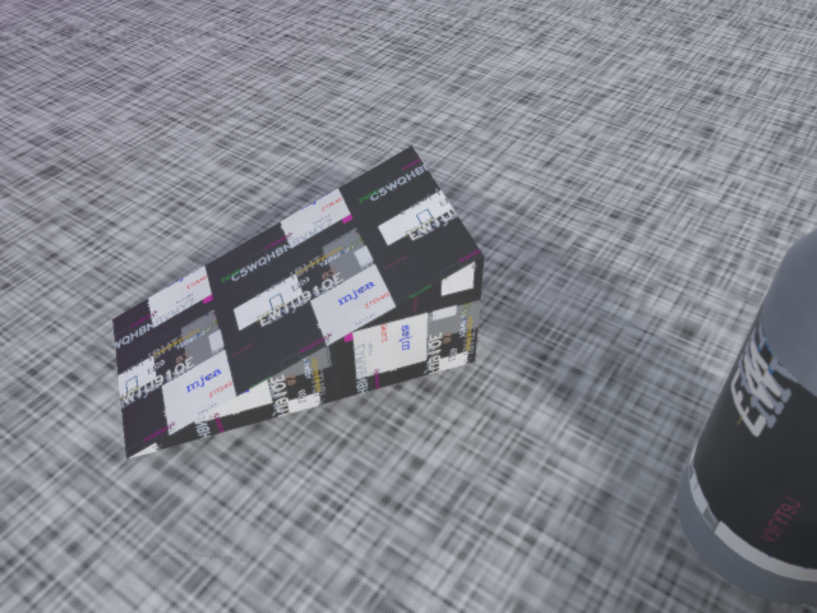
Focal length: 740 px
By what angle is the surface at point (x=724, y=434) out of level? 90 deg
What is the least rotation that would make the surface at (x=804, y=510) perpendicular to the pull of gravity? 90 deg
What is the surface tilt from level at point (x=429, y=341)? 90 deg
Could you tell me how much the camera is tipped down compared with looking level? 45 deg
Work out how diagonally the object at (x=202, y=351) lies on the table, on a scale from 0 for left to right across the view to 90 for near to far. 20 deg
